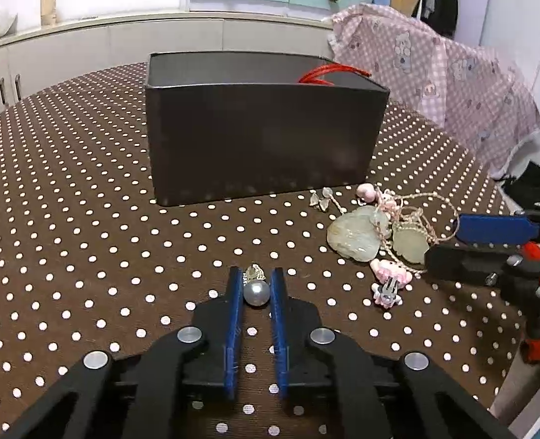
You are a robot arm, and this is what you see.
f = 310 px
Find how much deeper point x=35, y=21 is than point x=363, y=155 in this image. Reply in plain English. The range offset of point x=35, y=21 beyond point x=363, y=155 is 65.8cm.
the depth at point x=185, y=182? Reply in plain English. The camera depth at point x=185, y=182 is 15.7cm.
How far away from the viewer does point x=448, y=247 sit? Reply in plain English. The estimated depth of point x=448, y=247 from the camera is 12.8cm.
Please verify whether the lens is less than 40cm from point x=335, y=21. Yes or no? No
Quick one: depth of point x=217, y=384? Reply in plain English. The depth of point x=217, y=384 is 6.7cm.
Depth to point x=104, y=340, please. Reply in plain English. The distance from the camera to point x=104, y=340 comes out to 9.7cm.
